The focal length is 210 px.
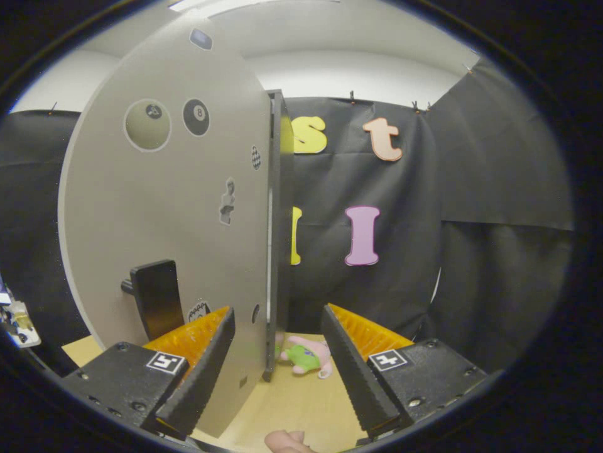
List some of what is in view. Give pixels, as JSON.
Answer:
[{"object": "light wooden tabletop", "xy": [296, 402]}]

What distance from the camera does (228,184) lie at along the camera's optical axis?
250 millimetres

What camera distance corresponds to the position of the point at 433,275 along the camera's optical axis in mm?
927

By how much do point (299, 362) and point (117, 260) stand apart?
0.696 m

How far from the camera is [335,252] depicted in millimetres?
996

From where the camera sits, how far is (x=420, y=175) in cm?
93.8

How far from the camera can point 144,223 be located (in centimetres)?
12.3

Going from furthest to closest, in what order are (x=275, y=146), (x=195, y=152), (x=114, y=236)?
(x=275, y=146), (x=195, y=152), (x=114, y=236)

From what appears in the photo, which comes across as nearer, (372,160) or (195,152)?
(195,152)

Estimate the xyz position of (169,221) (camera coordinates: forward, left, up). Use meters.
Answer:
(0.151, 0.113, 0.006)

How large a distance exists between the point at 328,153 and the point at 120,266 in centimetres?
104.7

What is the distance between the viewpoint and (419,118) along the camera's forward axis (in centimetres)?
92.5

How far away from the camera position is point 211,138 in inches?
8.00

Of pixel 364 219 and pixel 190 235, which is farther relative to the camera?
pixel 364 219

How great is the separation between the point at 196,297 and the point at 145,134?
18.8cm

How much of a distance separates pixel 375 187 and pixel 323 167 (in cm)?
28.5

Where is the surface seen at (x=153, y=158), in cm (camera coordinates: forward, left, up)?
(12.5, 11.5, 6.5)

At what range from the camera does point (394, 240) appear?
964 mm
